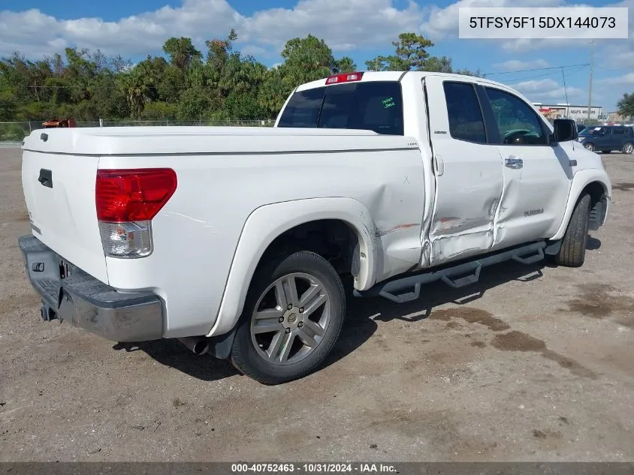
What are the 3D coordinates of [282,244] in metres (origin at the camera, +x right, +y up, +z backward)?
(-0.22, -0.04, -3.52)

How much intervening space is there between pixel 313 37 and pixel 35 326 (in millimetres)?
53095

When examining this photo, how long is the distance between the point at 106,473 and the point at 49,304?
44.9 inches

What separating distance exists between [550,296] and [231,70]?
132 ft

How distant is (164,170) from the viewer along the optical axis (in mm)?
2772

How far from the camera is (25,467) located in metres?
2.80

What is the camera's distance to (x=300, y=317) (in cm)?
362

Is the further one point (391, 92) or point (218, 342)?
point (391, 92)

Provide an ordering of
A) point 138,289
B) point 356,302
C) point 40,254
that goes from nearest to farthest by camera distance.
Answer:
point 138,289, point 40,254, point 356,302

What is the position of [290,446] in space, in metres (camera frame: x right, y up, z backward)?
(-0.14, -1.12, -2.98)

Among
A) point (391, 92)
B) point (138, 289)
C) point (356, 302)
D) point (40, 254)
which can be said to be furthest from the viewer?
point (356, 302)

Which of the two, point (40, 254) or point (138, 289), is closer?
point (138, 289)

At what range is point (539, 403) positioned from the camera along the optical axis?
133 inches

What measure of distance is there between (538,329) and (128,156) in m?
3.52

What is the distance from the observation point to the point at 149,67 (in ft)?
157

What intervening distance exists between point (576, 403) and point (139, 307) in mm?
2609

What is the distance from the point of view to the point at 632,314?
16.2ft

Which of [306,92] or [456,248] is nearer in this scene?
[456,248]

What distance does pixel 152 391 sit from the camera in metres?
3.58

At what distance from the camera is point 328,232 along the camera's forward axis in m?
3.87

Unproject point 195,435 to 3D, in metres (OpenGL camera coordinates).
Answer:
(-0.67, -1.10, -3.09)

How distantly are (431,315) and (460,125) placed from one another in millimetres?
1660

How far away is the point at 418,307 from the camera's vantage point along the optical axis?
5167mm
